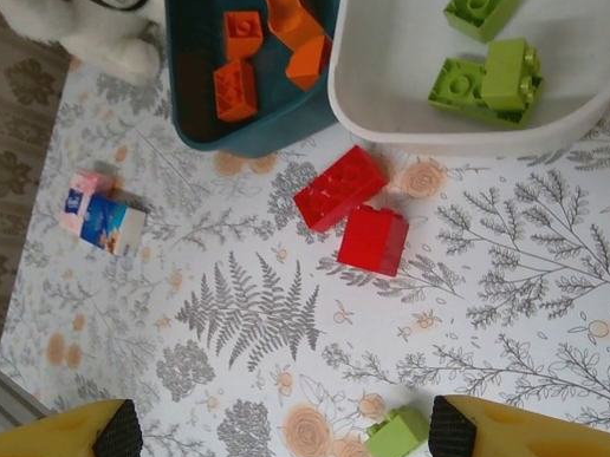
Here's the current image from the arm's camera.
Using only one horizontal arrow key, which one, left or right, walks a crosshair from the red lego at (x=354, y=178) onto the orange lego at (x=233, y=78)? Return JSON. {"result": "left"}
Reading the photo as a north-up map, which of the red lego at (x=354, y=178) or the orange lego at (x=233, y=78) would you reach first when walking in from its northern edge? Return JSON. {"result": "the orange lego"}
An instruction says 'move ___ from the red lego at (x=354, y=178) to reach the orange lego at (x=233, y=78)' in the camera's view. Which word would make it wrong, left or right? Return JSON. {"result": "right"}
If y coordinates were measured upward from the bottom edge of the photo, which of the orange lego at (x=233, y=78) or the red lego at (x=354, y=178) would have the smaller y? Return JSON. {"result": "the red lego"}
